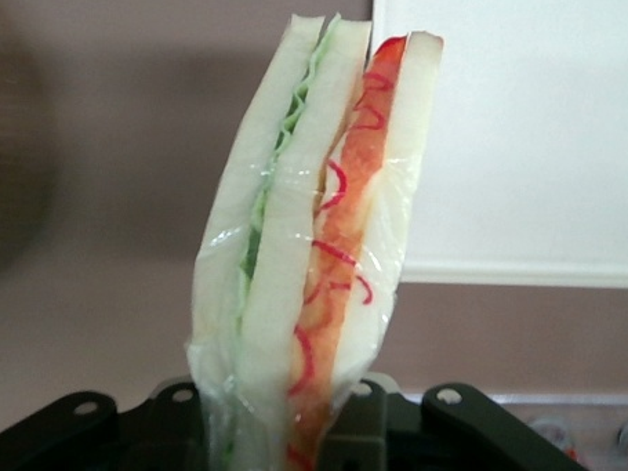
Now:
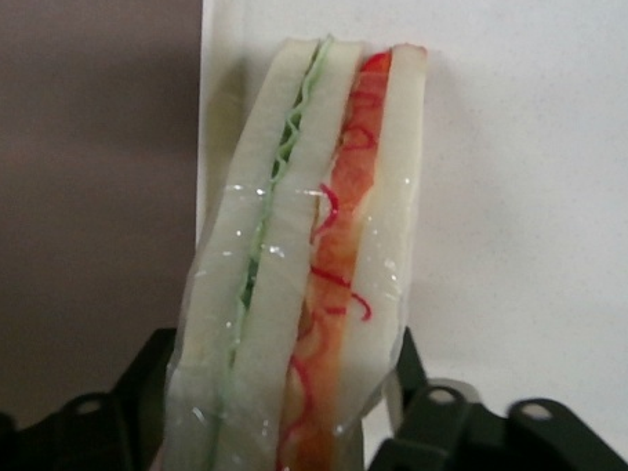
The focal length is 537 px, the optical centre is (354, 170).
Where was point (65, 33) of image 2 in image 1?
[291, 0]
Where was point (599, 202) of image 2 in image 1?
[563, 71]
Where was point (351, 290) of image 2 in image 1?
moved
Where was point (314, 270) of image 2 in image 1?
moved
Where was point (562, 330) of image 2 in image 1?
[547, 139]
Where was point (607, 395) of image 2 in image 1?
[570, 171]
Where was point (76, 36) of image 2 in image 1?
[297, 1]
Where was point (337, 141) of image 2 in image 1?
moved
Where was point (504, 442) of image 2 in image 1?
on the gripper
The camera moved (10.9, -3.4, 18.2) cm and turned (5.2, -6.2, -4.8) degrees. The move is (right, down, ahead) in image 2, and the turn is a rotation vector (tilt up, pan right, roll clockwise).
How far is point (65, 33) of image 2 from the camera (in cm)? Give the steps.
Match in image 1: (291, 0)
Lens distortion: small
Without the rotation = (291, 0) rotated by (-5.2, 6.2, 4.8) degrees = (362, 51)
Shift in x = 362 - 65 = 297 px
Pixels from centre = 362 - 354 = 8 px
Depth = (focal length × move right - pixels from centre × move ahead) / shift = (537 × 10.9 - 8 × 18.2) / 297 = (5853.3 - 145.6) / 297 = 5707.7 / 297 = 19.2 cm
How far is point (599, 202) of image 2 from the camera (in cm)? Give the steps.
Match in image 1: (563, 71)
Lens distortion: small
Without the rotation = (563, 71) rotated by (-5.2, 6.2, 4.8) degrees = (636, 138)
Shift in y = 138 - 202 = -64 px
Pixels from centre = 138 - 170 = -32 px
Depth = (focal length × move down - pixels from centre × move ahead) / shift = (537 × (-3.4) - (-32) × 18.2) / (-64) = (-1825.8 - (-582.4)) / (-64) = -1243.4 / (-64) = 19.4 cm
